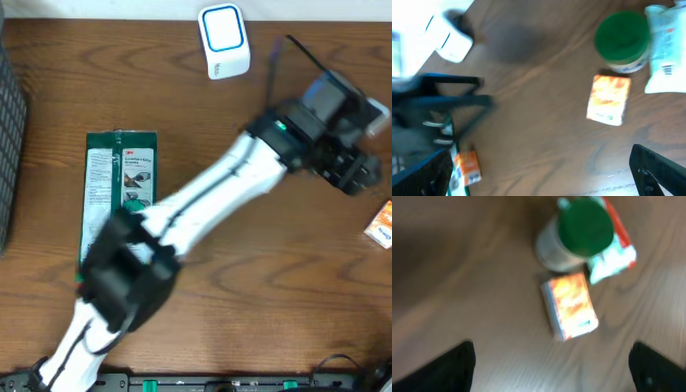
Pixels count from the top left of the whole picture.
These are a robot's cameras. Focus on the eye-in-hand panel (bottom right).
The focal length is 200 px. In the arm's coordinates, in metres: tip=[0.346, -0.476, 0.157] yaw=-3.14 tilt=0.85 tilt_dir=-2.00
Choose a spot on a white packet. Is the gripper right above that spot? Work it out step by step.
White packet: at (615, 251)
Where the gripper would land: (491, 344)
Error right in the image ≈ 0.166 m
Error up in the image ≈ 0.135 m
Image right, in the arm's axes = (cos(yaw), sin(yaw)) = (cos(-3.14), sin(-3.14)) = (-1.000, -0.002)
Image up, in the arm's axes = (-sin(yaw), cos(yaw)) = (0.002, -1.000)
Move = error right × image right + error up × image up = 0.166 × (-1.000, -0.002) + 0.135 × (0.002, -1.000) = (-0.166, -0.135) m
Target = tip + move = (0.346, -0.476) + (-0.166, -0.135) = (0.180, -0.611) m
Distance to move = √((-0.166)² + (-0.135)²) = 0.214 m
Lined up (within 0.02 m)? 0.214 ≥ 0.02, so no
